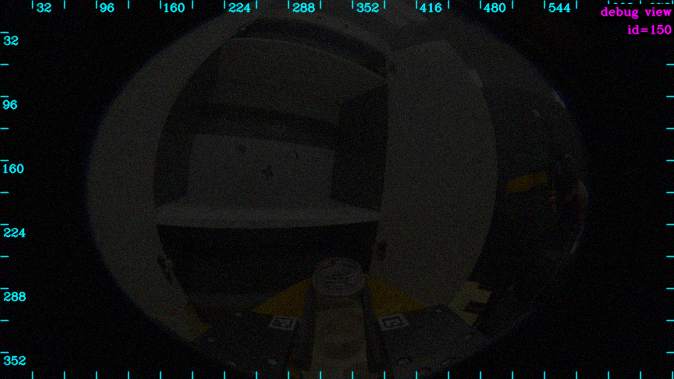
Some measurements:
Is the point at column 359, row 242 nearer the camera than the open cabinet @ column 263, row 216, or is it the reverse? the open cabinet @ column 263, row 216
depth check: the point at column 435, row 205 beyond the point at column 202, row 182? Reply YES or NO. NO
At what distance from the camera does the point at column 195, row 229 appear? 381mm
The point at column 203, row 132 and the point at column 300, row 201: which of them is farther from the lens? the point at column 300, row 201
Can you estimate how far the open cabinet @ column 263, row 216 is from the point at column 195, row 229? 342mm
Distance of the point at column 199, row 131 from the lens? 363mm
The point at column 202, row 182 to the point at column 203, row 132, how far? 180mm
